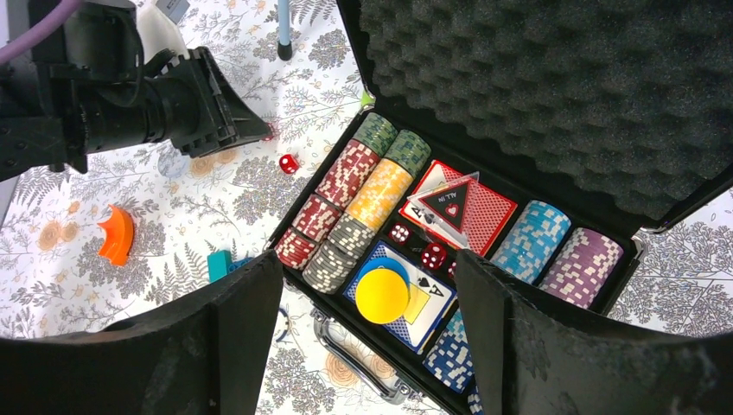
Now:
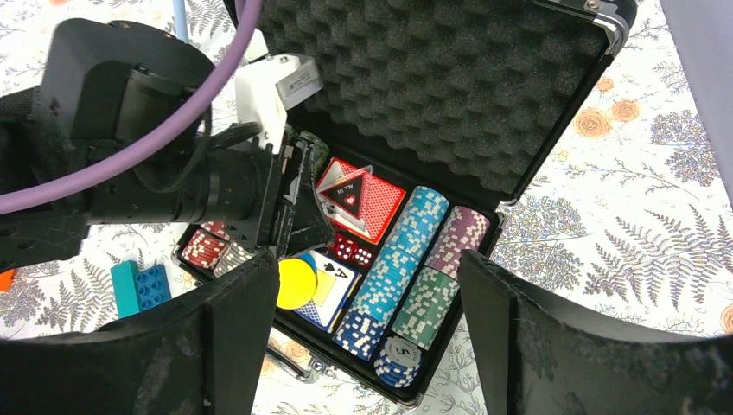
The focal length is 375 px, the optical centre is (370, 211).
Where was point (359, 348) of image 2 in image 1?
[452, 379]
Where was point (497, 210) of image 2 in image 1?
[634, 237]
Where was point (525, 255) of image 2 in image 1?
[665, 294]
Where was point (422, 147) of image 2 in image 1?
[543, 155]
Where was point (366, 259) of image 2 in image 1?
hidden
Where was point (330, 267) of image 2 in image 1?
[425, 282]
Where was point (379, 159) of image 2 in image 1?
[489, 166]
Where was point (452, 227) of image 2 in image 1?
[574, 254]
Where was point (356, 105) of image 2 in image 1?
[468, 104]
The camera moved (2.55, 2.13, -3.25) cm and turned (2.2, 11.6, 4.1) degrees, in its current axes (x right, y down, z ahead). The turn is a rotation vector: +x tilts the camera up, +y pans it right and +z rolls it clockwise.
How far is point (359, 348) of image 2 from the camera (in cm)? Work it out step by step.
Same point in image 1: (452, 379)
Lens distortion: small
With the camera's turn undone = (452, 379) rotated by (-2.2, -11.6, -4.1) degrees = (388, 388)
Parallax in y = 388 - 348 = 40 px
Pixels from centre = 388 - 211 = 177 px
Depth = (focal length * move down - pixels from centre * move ahead) / parallax = (375 * 2.13 - 177 * (-3.25)) / 40 = (798.75 - (-575.25)) / 40 = 1374 / 40 = 34.4 cm
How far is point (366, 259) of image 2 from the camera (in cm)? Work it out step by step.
Same point in image 1: hidden, so can't triangulate
Estimated depth ≈ 37.8 cm
